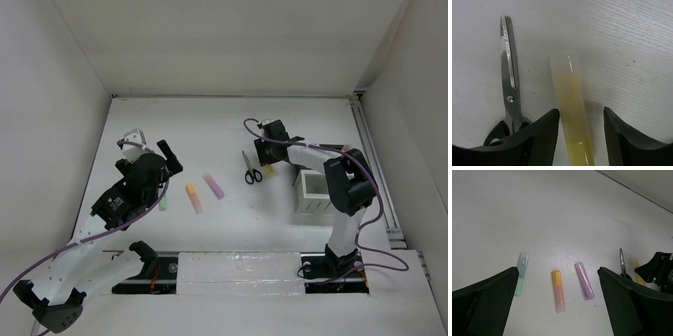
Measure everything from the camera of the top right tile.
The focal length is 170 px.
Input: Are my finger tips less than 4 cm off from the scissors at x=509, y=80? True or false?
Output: False.
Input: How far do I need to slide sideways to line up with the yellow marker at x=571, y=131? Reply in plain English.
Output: For the yellow marker at x=571, y=131: 0.9 cm left.
